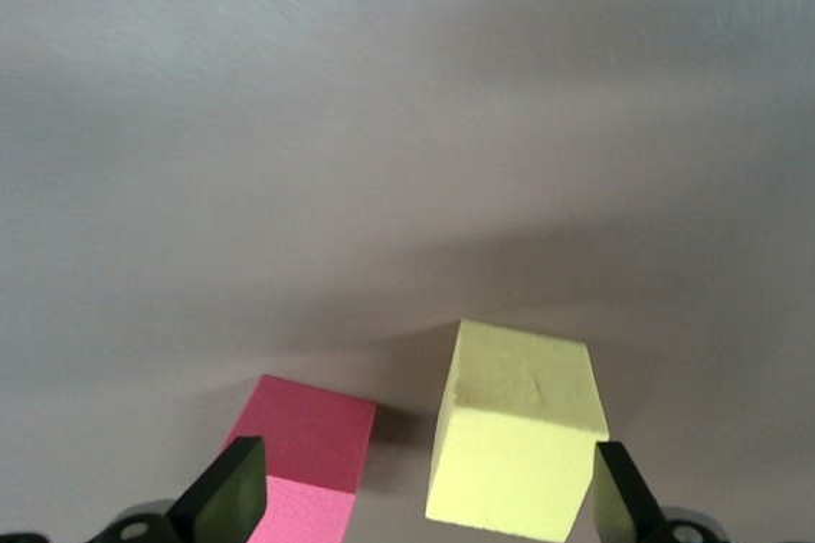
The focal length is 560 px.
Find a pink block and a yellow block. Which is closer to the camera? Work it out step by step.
Pink block: pixel (314, 429), depth ≈ 25.9 cm
Yellow block: pixel (520, 429), depth ≈ 20.5 cm
Comparison: 20.5 < 25.9
Closer to the camera: yellow block
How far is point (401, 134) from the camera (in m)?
0.229
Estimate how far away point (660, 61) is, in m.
0.216
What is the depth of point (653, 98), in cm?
22.2
